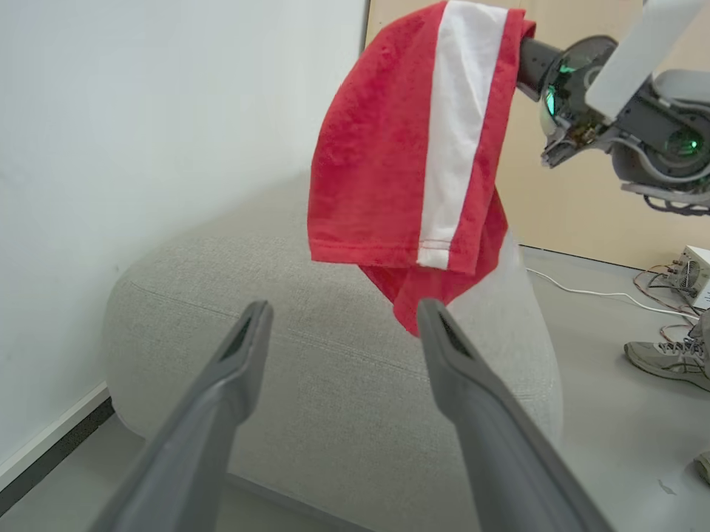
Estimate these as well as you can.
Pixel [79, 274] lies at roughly 0.496 m from the camera.
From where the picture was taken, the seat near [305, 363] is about 0.368 m away.
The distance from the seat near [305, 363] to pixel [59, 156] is 0.411 m.
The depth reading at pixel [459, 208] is 0.222 m.
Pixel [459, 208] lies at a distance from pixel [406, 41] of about 0.115 m.
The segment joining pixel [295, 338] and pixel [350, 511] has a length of 0.221 m.
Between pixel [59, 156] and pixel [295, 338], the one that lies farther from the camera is pixel [59, 156].
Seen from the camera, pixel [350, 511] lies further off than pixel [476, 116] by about 0.186 m.
